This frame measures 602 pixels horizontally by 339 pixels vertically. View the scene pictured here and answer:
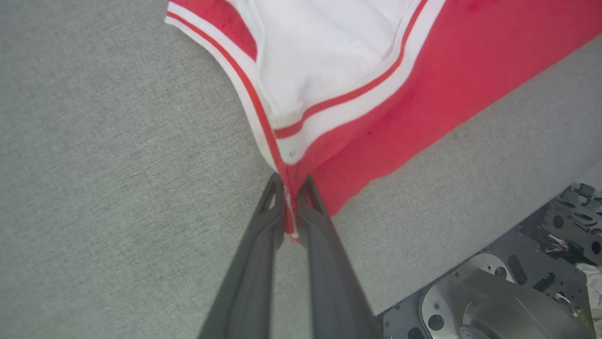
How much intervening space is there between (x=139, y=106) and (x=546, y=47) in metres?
0.331

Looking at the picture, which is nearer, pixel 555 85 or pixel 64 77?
pixel 64 77

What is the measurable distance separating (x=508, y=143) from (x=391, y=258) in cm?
13.8

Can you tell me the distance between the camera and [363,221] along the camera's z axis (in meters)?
0.173

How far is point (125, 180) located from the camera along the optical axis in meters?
0.152

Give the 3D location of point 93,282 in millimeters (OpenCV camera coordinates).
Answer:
(-142, 82, 148)

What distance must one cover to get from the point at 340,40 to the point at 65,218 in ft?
0.742

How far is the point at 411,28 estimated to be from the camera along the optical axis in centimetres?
17.0

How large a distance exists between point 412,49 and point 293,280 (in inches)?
7.57

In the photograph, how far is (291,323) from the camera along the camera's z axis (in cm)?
17.0

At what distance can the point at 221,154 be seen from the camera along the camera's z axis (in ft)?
0.519

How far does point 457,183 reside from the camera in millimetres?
182

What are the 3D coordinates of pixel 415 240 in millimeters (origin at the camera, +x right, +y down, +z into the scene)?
(91, 63, 181)

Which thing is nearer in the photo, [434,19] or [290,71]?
[290,71]

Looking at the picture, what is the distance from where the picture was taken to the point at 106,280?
149 mm

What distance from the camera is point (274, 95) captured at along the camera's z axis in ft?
0.472

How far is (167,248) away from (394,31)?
0.224m

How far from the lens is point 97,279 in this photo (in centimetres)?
14.8

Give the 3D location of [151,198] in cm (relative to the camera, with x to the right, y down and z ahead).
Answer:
(-10.1, 2.5, 15.3)

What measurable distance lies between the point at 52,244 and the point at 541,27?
16.41 inches
